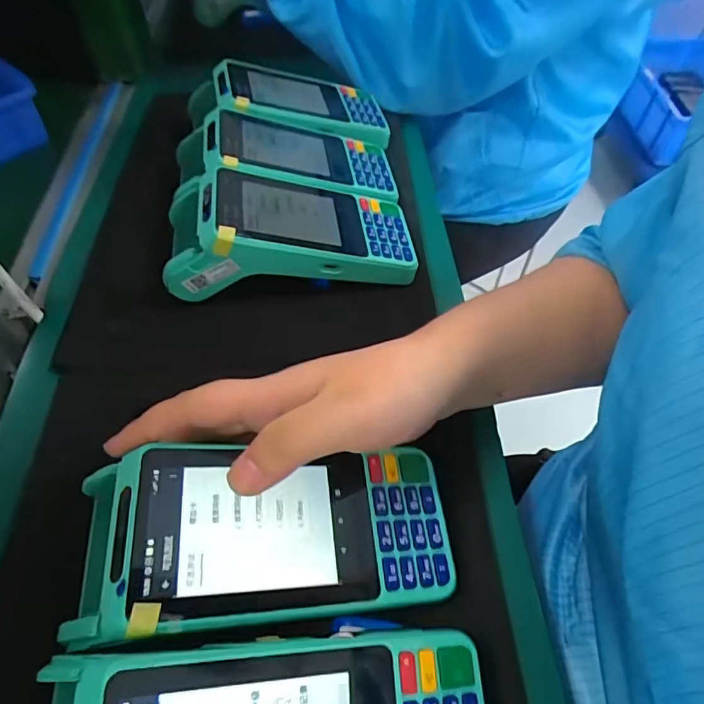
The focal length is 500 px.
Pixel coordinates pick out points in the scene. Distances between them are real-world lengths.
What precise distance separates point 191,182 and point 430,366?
240mm

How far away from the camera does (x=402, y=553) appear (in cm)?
22.7

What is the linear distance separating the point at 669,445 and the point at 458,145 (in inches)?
21.15

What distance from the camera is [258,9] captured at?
608mm

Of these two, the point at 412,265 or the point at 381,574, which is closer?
the point at 381,574

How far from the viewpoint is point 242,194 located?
33.4 centimetres

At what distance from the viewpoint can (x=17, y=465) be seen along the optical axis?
304 mm

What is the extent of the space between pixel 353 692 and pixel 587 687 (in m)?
0.146

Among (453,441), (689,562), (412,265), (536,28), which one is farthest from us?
(536,28)

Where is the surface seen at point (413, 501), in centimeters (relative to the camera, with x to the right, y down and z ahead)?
(3.0, 7.2, 24.2)

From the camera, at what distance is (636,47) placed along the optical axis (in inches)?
24.60

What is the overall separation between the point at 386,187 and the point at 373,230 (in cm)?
6.3

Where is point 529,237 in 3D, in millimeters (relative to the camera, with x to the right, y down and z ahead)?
(275, -178, 778)

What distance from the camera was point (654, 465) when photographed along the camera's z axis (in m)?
0.171

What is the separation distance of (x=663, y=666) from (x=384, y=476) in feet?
0.413

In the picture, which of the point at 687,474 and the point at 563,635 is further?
the point at 563,635

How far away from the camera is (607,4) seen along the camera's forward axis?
1.568 ft

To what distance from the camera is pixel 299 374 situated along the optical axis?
0.213 meters

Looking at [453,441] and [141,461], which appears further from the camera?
[453,441]

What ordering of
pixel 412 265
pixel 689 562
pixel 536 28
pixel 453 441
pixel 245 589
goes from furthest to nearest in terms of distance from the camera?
pixel 536 28
pixel 412 265
pixel 453 441
pixel 245 589
pixel 689 562

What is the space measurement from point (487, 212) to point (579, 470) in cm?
45.9

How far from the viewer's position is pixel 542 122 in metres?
0.617

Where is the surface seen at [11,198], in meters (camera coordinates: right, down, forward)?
(-0.320, -0.145, 0.472)
